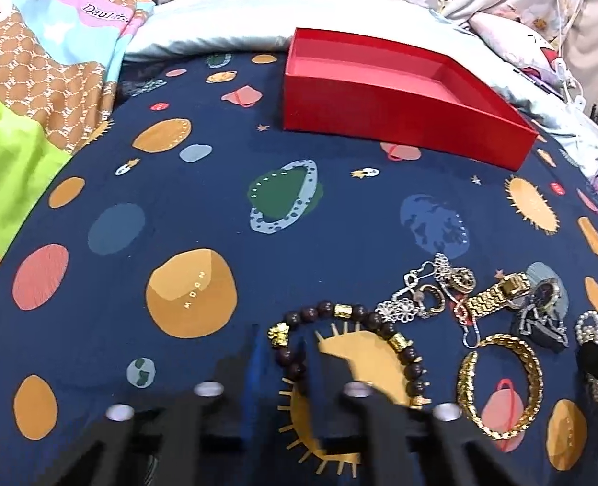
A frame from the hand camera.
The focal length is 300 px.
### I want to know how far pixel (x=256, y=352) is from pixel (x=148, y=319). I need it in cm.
around 6.4 centimeters

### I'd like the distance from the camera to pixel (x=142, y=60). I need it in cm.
around 34.9 centimeters

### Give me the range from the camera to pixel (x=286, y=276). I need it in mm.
around 148 millimeters

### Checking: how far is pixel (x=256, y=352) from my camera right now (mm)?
around 98 millimeters

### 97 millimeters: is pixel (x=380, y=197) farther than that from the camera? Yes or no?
yes

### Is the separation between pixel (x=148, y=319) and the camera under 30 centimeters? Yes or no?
yes

